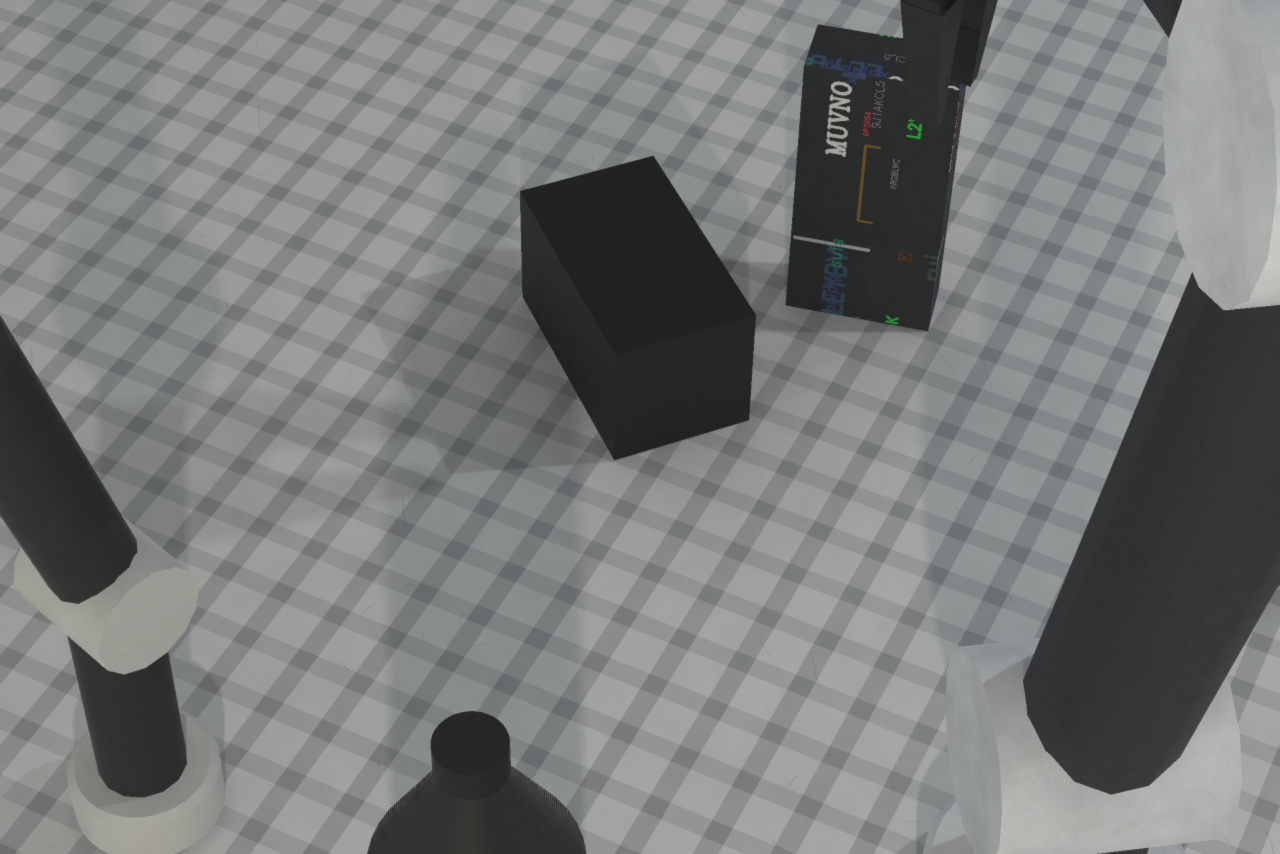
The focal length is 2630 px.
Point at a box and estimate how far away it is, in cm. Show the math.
Location: (869, 185)
Opposite edges: (796, 167), (951, 188)
Span in pixels = √((951 - 796)² + (188 - 167)²) = 156 px
Real span ≈ 9.0 cm
Distance = focal length × real span / span in pixels = 2630 × 9.0 / 156 = 151.7 cm
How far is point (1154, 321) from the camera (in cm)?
160.1
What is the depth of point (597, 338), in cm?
147.6
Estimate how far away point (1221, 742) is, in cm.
116.3
